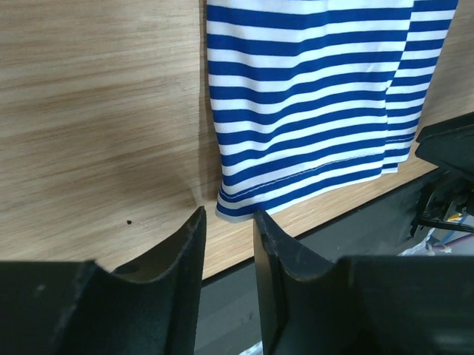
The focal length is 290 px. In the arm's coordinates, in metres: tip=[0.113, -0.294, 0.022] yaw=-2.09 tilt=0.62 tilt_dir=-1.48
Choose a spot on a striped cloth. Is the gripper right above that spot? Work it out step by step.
Striped cloth: pixel (320, 81)
Where the gripper would land: (230, 213)
Gap right in the image: about 0.050 m
Gap up in the image: about 0.062 m
Image right, in the arm's axes = (cos(yaw), sin(yaw)) = (cos(-2.09), sin(-2.09)) = (-0.496, -0.868)
Image up, in the arm's axes = (-sin(yaw), cos(yaw)) = (0.868, -0.496)
Move = gap right * image right + gap up * image up = 0.050 * (-0.496, -0.868) + 0.062 * (0.868, -0.496) = (0.029, -0.074) m
New position = tip + move = (0.113, -0.294) + (0.029, -0.074) = (0.142, -0.368) m
Distance to move = sqrt(0.029^2 + (-0.074)^2) = 0.079 m
Lined up (within 0.02 m)? 0.079 >= 0.02, so no
